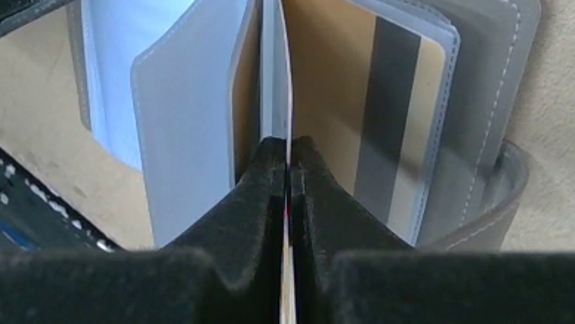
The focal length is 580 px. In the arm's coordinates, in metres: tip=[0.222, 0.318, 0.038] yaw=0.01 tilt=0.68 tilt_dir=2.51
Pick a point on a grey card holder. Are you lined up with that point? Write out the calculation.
Grey card holder: at (479, 178)
Going straight down, the gripper lands at: (320, 119)
Error right in the picture ~ 0.043 m
Error up in the picture ~ -0.007 m
Picture right, in the arm's axes = (cos(yaw), sin(yaw)) = (cos(0.01), sin(0.01)) = (1.000, 0.010)
Picture up, in the arm's axes = (-sin(yaw), cos(yaw)) = (-0.010, 1.000)
Move = error right * picture right + error up * picture up = 0.043 * (1.000, 0.010) + (-0.007) * (-0.010, 1.000) = (0.043, -0.007) m
Target = tip + move = (0.222, 0.318) + (0.043, -0.007) = (0.265, 0.311) m
Length of the move = sqrt(0.043**2 + (-0.007)**2) = 0.044 m
Lined up (within 0.02 m)? 0.044 >= 0.02, so no
